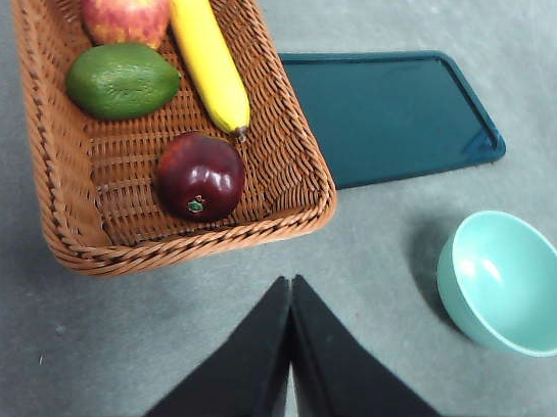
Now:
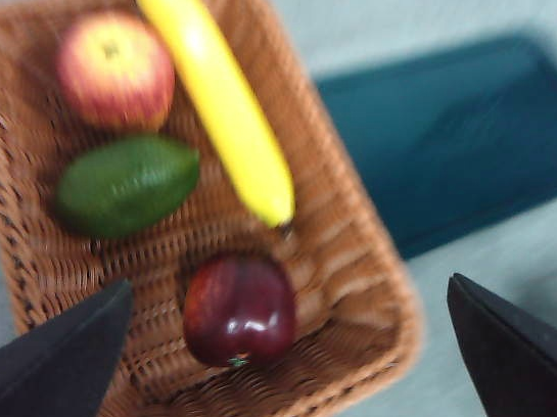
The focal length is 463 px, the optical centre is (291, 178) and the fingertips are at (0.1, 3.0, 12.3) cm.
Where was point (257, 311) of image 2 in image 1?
[216, 166]
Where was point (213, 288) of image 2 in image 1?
[184, 143]
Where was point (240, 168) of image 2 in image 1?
[211, 85]
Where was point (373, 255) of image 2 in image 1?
[305, 152]
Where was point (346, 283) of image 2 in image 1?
[285, 181]
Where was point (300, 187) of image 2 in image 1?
[255, 114]
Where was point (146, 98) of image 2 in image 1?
[147, 20]
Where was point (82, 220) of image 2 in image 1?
[86, 91]
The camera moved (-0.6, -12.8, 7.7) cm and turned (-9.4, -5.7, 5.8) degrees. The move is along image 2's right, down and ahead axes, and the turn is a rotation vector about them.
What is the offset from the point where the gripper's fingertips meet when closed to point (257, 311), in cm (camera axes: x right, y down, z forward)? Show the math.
Same point in image 1: (216, 166)
Lens distortion: small
Corrected for the turn = (216, 166) rotated by (9.4, 5.7, -5.8) degrees = (257, 95)
Parallax in y = 95 - 311 = -216 px
Pixels from centre = 95 - 178 = -83 px
Depth = (focal length × move down - pixels from centre × move ahead) / parallax = (463 × (-12.8) - (-83) × 7.7) / (-216) = (-5926.4 - (-639.1)) / (-216) = -5287.3 / (-216) = 24.5 cm
Right of the camera = (x - centre x) × depth / focal length = (257 - 291) × 24.5 / 463 = -1.8 cm
Down from the camera = (y - centre y) × depth / focal length = (311 - 178) × 24.5 / 463 = 7.0 cm
From the fingertips = (right, down, depth) - fingertips = (-1.8, 7.0, 24.5) - (0.1, 3.0, 12.3) = (-1.9, 4.0, 12.2) cm
Would the fingertips close on that exact spot? no
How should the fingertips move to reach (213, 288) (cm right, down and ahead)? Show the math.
Same point in image 1: (184, 143)
Lens distortion: small
Corrected for the turn = (184, 143) rotated by (9.4, 5.7, -5.8) degrees = (223, 75)
Parallax in y = 75 - 288 = -213 px
Pixels from centre = 75 - 178 = -103 px
Depth = (focal length × move down - pixels from centre × move ahead) / parallax = (463 × (-12.8) - (-103) × 7.7) / (-213) = (-5926.4 - (-793.1)) / (-213) = -5133.3 / (-213) = 24.1 cm
Right of the camera = (x - centre x) × depth / focal length = (213 - 291) × 24.1 / 463 = -4.1 cm
Down from the camera = (y - centre y) × depth / focal length = (288 - 178) × 24.1 / 463 = 5.7 cm
From the fingertips = (right, down, depth) - fingertips = (-4.1, 5.7, 24.1) - (0.1, 3.0, 12.3) = (-4.2, 2.7, 11.8) cm
Would the fingertips close on that exact spot? no
